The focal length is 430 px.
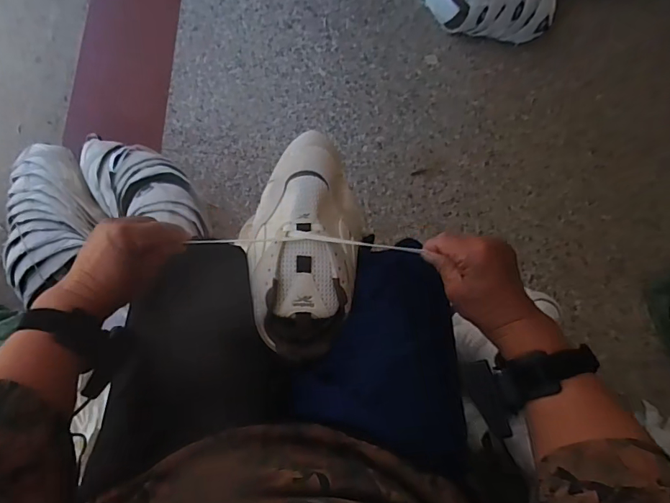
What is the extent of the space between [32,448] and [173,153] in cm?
79.3

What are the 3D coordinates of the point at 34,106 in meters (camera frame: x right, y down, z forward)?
(-0.697, -0.335, 0.948)

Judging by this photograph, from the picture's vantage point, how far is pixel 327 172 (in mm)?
480

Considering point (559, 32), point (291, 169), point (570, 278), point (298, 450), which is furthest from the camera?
point (559, 32)

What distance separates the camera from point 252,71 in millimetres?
1081

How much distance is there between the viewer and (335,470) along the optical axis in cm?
34.8

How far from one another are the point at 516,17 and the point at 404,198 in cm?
54.2

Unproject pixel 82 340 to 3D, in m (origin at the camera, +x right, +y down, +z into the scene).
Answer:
(-0.221, 0.076, 0.342)

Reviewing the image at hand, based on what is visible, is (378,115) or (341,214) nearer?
(341,214)

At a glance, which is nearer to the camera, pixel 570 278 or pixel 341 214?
pixel 341 214

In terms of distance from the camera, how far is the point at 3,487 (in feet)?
0.77

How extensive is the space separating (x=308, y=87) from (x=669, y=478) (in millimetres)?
995

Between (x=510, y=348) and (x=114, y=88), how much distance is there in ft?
3.34

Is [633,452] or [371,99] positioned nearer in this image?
[633,452]

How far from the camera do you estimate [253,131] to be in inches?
40.11

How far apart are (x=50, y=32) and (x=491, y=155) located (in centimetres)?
111.6

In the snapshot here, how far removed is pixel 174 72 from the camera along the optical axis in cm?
104.1

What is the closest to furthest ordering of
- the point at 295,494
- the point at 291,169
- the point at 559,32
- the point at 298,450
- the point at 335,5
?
1. the point at 295,494
2. the point at 298,450
3. the point at 291,169
4. the point at 335,5
5. the point at 559,32

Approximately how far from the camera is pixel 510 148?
1163 millimetres

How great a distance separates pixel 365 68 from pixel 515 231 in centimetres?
53.5

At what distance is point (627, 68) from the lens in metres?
1.39

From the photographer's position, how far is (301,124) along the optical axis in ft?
3.45

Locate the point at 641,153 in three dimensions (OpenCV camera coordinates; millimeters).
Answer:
(718, -223, 1215)
